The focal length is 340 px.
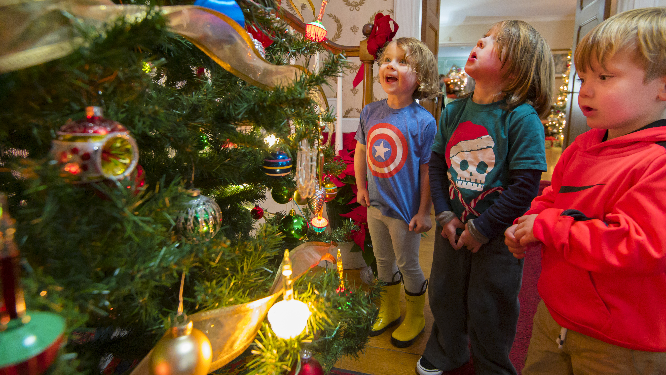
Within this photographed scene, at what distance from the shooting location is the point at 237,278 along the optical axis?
0.55 meters

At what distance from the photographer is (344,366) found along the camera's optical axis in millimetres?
1138

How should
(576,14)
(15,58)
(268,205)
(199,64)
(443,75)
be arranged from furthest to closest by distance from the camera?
1. (443,75)
2. (576,14)
3. (268,205)
4. (199,64)
5. (15,58)

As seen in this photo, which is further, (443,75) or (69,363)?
(443,75)

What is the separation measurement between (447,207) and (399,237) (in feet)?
0.74

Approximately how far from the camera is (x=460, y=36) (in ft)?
26.1

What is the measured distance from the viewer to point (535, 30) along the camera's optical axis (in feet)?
2.94

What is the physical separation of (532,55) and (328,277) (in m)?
0.78

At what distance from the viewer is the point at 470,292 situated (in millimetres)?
982

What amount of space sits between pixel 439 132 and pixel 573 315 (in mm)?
597

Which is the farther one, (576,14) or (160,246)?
(576,14)

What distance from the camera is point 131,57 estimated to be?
13.2 inches

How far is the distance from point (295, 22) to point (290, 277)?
0.78 meters

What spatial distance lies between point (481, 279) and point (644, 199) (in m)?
0.48

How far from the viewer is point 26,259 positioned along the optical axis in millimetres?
313

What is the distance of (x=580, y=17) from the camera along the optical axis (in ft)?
9.78

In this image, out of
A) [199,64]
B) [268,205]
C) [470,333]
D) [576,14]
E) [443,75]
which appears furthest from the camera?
[443,75]

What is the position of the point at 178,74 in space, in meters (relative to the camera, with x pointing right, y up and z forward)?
(-0.29, 0.21, 0.65)

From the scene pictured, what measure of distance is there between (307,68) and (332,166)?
0.94 ft

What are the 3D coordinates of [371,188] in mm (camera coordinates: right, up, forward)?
(141, -2, 1225)

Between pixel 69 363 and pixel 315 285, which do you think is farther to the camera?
pixel 315 285

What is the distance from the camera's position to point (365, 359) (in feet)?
3.84

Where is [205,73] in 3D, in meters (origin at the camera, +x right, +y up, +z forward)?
(-0.26, 0.23, 0.69)
